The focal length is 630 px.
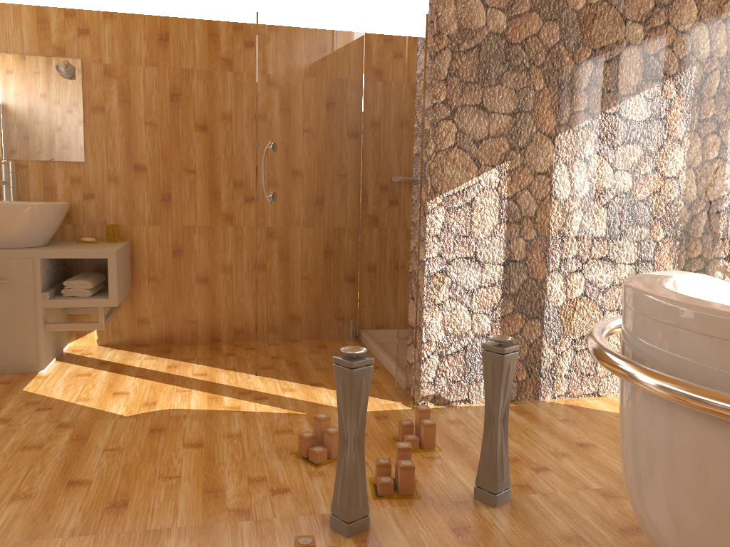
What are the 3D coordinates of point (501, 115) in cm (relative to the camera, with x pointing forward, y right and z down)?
(247, 53, -62)

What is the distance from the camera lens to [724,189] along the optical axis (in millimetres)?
2746

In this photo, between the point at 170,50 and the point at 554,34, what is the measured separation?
198 centimetres

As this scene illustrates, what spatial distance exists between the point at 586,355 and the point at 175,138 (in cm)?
234

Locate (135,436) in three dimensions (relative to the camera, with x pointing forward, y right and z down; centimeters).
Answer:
(221, -80, 57)

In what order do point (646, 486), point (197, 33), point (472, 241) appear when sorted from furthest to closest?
point (197, 33)
point (472, 241)
point (646, 486)

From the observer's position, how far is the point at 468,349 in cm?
257

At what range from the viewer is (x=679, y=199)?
2.70 meters

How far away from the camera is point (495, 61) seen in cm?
244

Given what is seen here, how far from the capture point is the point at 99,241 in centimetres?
330

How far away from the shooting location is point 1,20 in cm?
313

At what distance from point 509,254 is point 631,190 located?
1.97ft

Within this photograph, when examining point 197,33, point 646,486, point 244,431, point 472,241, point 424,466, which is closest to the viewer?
point 646,486

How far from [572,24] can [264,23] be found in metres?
1.27

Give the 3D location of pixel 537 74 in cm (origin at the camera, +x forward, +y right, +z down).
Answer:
(248, 68, -78)

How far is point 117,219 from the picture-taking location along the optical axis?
338 centimetres

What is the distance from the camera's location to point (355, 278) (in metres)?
3.65

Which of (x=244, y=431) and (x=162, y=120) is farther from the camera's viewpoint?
(x=162, y=120)

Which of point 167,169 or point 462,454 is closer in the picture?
point 462,454

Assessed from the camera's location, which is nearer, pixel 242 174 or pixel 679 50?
pixel 679 50

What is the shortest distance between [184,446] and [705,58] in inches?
101

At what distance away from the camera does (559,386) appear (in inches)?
106

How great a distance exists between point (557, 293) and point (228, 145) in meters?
1.92
